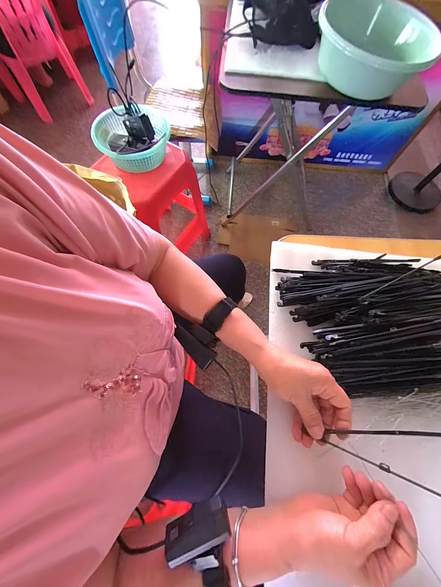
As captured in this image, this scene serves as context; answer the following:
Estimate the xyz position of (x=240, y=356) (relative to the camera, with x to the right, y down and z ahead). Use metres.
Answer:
(0.089, 0.287, 1.013)

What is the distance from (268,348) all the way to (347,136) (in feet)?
4.92

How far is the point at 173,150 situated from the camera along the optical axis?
832 mm

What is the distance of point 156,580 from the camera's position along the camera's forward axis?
0.24 metres

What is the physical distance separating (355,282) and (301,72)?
66.7cm

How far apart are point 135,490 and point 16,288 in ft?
0.69

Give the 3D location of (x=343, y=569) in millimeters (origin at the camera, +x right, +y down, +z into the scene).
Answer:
(115, 259, 209)

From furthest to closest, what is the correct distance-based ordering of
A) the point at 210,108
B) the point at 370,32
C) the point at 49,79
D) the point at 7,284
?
the point at 49,79, the point at 210,108, the point at 370,32, the point at 7,284

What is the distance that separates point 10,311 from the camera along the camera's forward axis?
5.78 inches

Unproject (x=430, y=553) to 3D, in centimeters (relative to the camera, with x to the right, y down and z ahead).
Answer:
(24.2, 30.0, 25.6)

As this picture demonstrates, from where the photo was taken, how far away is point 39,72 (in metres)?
1.73

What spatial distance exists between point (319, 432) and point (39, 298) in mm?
316

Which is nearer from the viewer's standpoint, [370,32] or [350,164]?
[370,32]

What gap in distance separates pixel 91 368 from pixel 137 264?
0.14 m

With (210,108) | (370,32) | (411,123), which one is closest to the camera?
(370,32)

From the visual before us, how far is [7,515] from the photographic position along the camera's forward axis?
139 millimetres

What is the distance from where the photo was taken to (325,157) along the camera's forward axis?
4.505ft

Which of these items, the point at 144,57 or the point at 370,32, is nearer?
the point at 370,32

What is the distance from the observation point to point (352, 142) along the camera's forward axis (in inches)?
50.74

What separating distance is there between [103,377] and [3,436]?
2.69 inches

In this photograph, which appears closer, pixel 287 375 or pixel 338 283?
pixel 287 375

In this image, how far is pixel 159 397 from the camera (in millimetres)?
244

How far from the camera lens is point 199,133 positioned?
0.94 m
